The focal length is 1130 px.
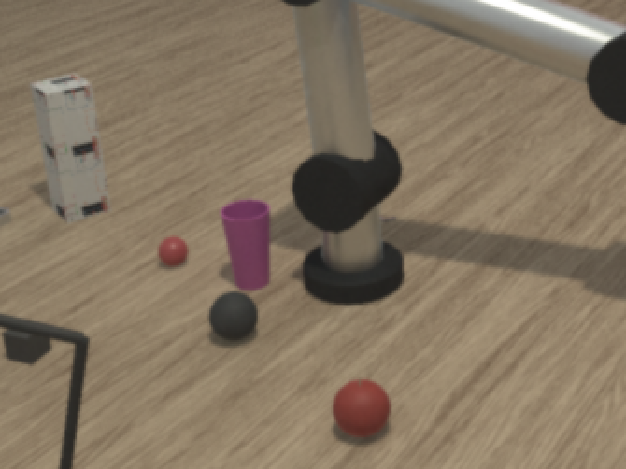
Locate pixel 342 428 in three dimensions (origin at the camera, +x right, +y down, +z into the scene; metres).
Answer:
(0.034, 0.210, 1.245)

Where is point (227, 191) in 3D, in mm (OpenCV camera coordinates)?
(-139, -71, 1887)

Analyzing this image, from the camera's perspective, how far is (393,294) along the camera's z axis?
1.537 meters

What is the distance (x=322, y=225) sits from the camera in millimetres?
1491

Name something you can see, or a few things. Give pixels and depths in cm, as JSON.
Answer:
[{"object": "ball", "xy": [232, 316], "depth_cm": 142.7}, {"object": "cup", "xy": [247, 241], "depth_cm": 153.7}, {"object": "box", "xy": [71, 146], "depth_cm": 177.6}, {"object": "block", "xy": [25, 346], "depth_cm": 144.3}]

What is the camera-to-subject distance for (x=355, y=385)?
49.05 inches

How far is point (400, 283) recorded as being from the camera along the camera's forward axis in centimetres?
154.8

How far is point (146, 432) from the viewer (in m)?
1.305

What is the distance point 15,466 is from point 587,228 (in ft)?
2.833

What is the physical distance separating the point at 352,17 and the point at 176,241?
441mm

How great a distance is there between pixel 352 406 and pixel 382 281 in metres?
0.311

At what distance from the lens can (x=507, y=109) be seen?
2.143 metres

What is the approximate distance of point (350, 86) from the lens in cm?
142.2

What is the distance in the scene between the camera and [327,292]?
1519 mm
